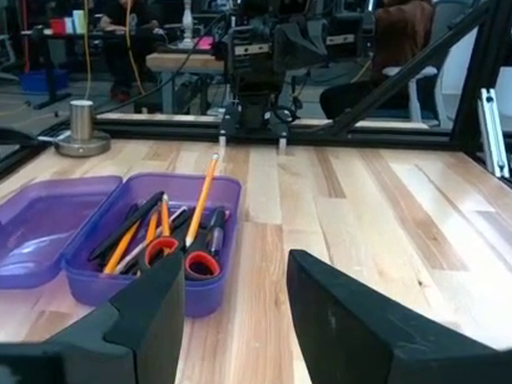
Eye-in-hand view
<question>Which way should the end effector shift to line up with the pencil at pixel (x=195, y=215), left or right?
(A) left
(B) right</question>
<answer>(A)</answer>
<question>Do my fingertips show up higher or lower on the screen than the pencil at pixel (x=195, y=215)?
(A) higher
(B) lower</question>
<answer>(B)</answer>
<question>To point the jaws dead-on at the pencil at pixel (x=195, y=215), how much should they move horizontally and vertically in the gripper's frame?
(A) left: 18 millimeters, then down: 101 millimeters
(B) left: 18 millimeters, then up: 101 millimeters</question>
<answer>(A)</answer>
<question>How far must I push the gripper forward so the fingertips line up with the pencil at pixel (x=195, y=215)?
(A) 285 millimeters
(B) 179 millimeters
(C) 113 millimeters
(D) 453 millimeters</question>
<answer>(A)</answer>
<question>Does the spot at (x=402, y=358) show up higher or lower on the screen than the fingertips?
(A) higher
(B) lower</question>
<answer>(B)</answer>
